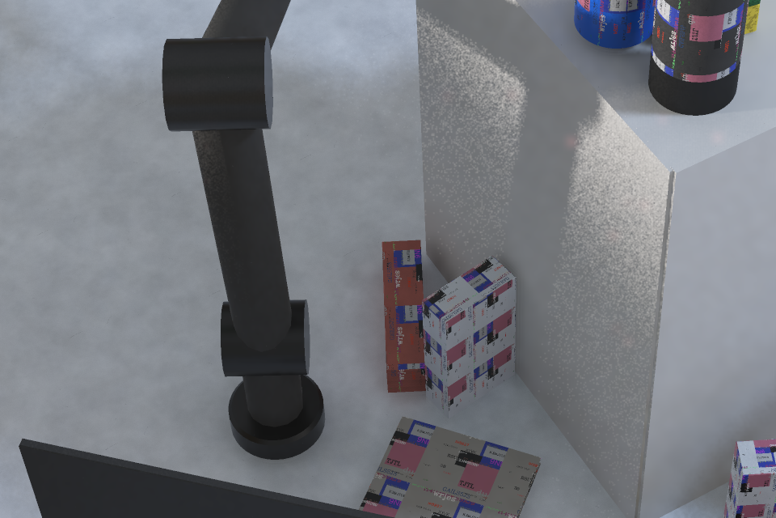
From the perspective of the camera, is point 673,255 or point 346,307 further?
point 346,307

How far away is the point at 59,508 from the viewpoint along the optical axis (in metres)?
1.658

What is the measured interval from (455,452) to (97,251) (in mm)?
518

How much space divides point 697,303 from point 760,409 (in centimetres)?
26.1

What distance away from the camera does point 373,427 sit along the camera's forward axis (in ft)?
7.061

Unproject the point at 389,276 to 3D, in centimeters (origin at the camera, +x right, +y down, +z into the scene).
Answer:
(0.1, 2.0, 223.5)

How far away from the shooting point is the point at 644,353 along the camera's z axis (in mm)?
1840

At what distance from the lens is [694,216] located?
5.553 ft

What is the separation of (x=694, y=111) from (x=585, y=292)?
296 mm

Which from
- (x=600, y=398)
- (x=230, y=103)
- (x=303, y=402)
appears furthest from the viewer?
(x=303, y=402)

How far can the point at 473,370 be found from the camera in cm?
212.3

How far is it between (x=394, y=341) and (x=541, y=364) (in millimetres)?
172

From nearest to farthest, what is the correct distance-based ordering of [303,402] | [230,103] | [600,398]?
[230,103] < [600,398] < [303,402]

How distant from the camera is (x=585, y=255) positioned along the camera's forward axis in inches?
73.67

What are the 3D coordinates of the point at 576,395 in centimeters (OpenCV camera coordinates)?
(19.7, 14.2, 204.9)

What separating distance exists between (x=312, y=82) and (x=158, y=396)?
20.11 inches

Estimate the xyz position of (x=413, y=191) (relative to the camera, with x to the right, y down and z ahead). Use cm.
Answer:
(3.1, -8.1, 237.1)

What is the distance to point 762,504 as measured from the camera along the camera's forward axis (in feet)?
6.260

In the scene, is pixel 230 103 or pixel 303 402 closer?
pixel 230 103

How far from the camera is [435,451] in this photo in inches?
83.30

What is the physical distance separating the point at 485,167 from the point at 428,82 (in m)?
0.117

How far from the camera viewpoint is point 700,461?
6.635ft
